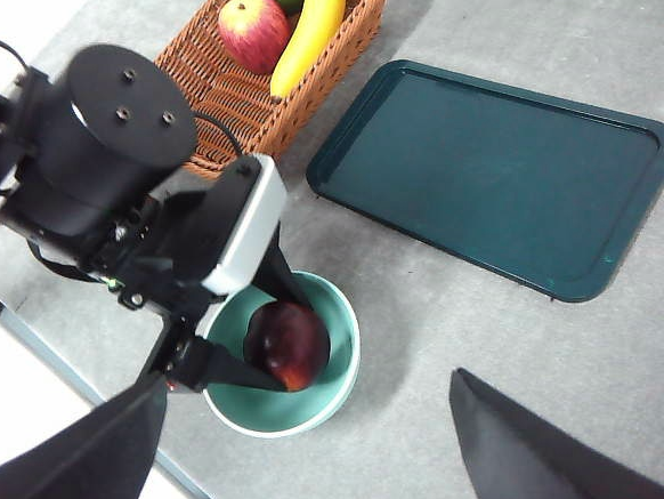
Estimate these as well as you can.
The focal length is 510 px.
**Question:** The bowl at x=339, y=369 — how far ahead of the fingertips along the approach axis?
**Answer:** 0.205 m

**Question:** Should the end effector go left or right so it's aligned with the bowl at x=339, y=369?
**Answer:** Right

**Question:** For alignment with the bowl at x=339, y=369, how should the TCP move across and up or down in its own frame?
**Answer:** Right 0.021 m, down 0.128 m

